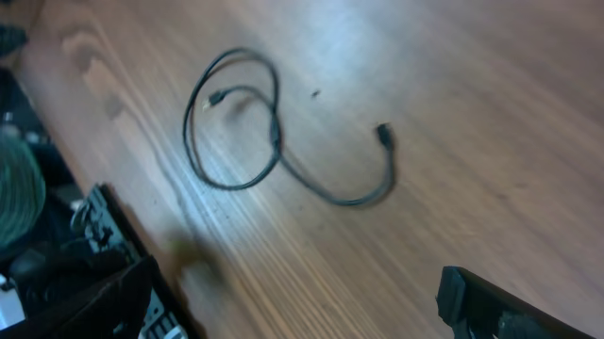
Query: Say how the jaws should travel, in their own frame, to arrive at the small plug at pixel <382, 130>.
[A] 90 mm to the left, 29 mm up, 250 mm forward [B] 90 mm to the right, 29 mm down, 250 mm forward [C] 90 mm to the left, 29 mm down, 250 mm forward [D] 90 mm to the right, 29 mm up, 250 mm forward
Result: B
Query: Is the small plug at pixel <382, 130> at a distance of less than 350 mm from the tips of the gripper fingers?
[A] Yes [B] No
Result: A
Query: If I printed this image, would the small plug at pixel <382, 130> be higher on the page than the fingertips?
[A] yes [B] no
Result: A
